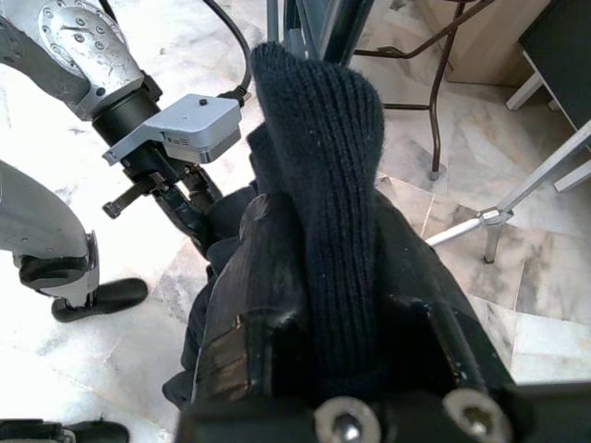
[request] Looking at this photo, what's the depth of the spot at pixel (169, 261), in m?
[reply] Approximately 0.891 meters.
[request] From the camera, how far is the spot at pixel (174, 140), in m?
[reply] Close to 0.237 meters.
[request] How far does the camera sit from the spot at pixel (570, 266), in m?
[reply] Maybe 1.143 meters.
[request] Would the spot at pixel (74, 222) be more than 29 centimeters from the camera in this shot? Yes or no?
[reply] Yes.
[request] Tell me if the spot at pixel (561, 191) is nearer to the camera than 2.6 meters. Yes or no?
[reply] Yes.
